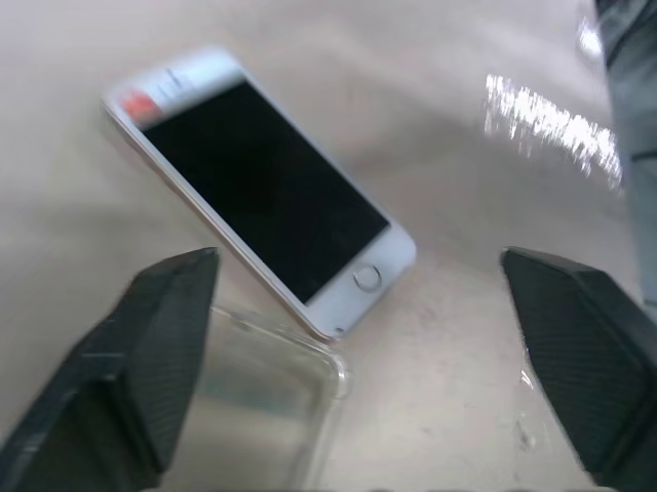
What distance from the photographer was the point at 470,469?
125 mm

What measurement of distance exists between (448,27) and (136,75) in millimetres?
175

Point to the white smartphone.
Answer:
(262, 189)

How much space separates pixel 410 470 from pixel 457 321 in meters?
0.054

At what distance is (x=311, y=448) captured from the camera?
0.378 ft

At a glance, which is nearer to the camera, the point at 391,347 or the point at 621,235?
the point at 391,347

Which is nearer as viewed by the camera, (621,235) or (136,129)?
(136,129)

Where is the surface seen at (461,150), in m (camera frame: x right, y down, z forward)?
(0.063, -0.046, 0.190)

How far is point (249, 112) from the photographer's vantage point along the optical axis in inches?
6.23

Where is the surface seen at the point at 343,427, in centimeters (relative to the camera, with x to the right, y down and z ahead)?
(0.4, 5.4, 12.0)

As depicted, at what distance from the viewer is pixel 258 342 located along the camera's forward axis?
0.124m

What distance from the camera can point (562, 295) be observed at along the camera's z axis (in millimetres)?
75

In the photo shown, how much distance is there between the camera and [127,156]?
5.40 inches

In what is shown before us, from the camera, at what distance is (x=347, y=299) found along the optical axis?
13.7cm

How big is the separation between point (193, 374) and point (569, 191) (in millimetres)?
199

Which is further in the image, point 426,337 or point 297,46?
point 297,46

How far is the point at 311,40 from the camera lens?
192 millimetres

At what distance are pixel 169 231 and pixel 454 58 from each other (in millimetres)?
179

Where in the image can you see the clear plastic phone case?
[258,405]
